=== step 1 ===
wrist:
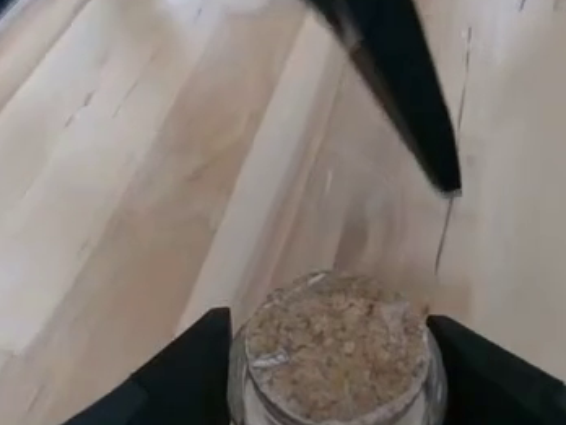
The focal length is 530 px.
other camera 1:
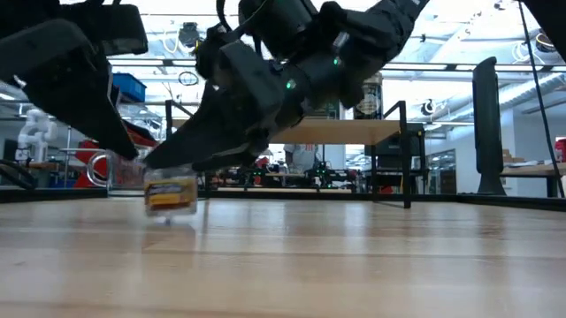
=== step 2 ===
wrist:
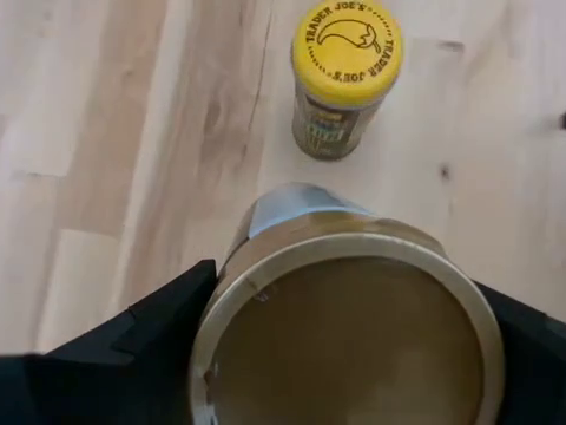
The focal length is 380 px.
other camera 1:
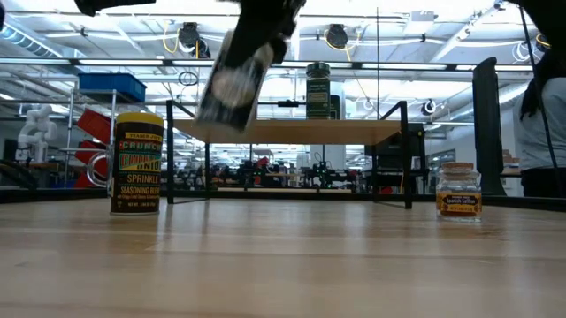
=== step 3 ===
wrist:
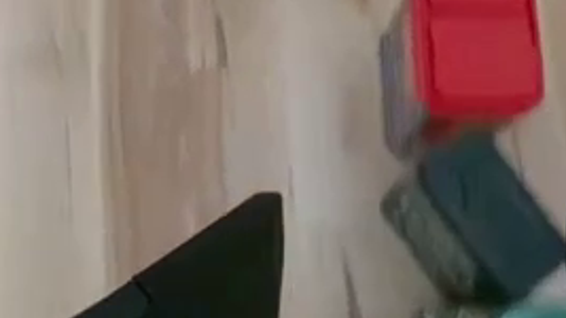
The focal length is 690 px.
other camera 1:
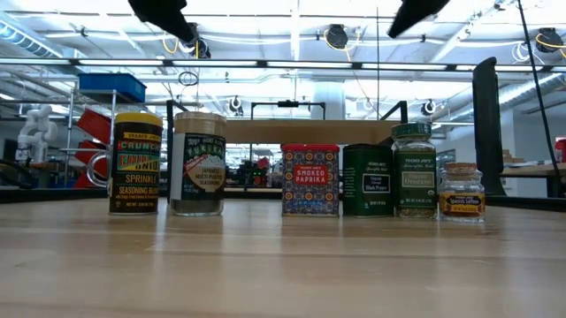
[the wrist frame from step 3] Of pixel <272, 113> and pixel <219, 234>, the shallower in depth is pixel <219, 234>.
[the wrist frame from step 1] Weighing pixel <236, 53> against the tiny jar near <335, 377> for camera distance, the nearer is the tiny jar near <335, 377>.
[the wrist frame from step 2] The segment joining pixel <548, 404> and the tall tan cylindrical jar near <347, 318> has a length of 4cm.
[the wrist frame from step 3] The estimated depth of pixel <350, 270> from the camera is 31cm.
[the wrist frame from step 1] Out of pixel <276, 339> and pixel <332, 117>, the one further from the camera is pixel <332, 117>.
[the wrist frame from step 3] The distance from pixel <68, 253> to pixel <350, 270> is 12cm.
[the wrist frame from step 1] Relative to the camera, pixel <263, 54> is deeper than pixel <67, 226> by 5cm.
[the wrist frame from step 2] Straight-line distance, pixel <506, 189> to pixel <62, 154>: 32cm.
